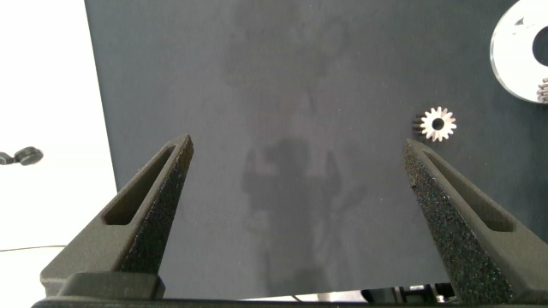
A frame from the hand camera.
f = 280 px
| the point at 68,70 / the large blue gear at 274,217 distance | not in this picture |
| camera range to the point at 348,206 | 15.0 in |
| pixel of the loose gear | 438,124 |
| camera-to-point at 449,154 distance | 14.4 in |
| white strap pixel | white strap not visible |
